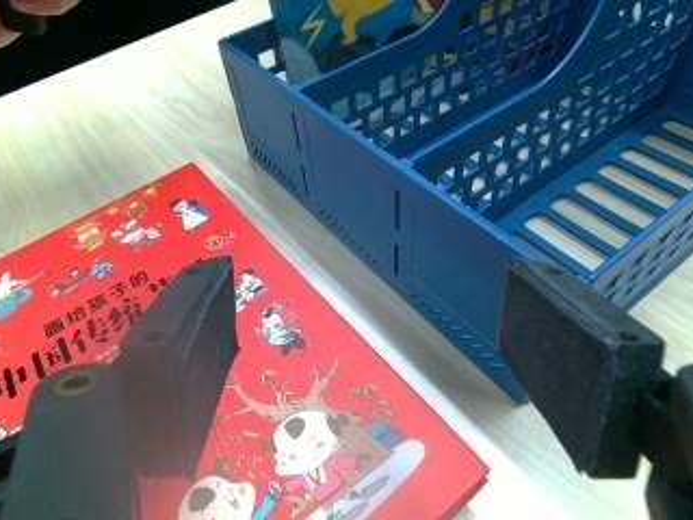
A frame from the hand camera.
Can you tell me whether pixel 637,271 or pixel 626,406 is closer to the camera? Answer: Pixel 626,406
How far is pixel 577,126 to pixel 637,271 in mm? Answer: 114 millimetres
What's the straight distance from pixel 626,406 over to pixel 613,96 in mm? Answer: 270 millimetres
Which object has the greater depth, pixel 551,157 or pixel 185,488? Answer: Pixel 551,157
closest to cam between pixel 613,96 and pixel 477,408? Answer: Pixel 477,408
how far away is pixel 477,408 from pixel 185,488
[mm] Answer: 131 millimetres
